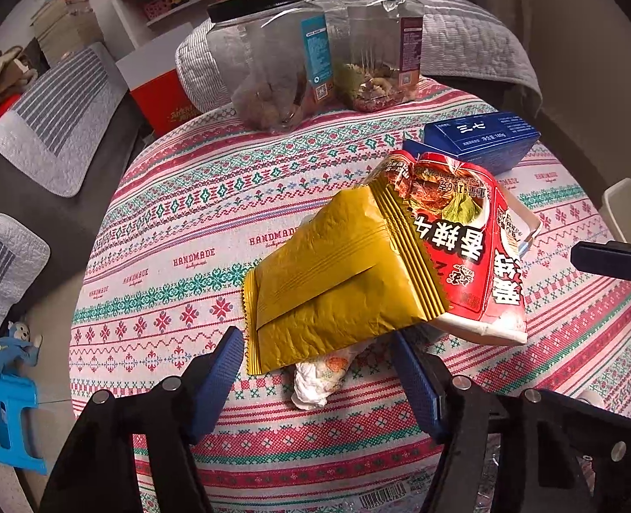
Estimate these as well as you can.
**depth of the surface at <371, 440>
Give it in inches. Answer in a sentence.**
Relative to the camera, the surface at <371, 440> sits at a depth of 5.1 in.

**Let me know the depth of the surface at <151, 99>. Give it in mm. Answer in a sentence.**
From where the picture was taken, the surface at <151, 99> is about 515 mm away.

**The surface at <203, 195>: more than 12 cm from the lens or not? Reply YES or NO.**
YES

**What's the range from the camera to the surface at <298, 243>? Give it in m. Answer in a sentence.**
The surface at <298, 243> has a depth from the camera of 0.133 m.

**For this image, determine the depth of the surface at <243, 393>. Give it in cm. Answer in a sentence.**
From where the picture was taken, the surface at <243, 393> is about 15.3 cm away.

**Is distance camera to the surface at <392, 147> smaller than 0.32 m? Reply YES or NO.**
YES

